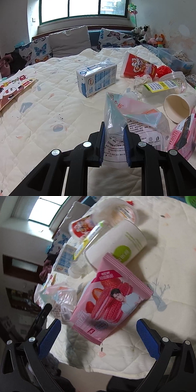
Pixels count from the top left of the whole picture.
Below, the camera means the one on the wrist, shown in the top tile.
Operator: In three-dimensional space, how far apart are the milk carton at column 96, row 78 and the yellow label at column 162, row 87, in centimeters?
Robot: 16.0
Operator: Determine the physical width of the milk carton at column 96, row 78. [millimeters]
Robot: 73
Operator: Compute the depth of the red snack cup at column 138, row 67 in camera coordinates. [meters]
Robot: 0.306
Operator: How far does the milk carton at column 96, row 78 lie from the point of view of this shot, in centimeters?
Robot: 25.1
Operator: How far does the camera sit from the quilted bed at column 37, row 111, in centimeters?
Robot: 22.0
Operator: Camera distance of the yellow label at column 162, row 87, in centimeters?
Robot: 22.6
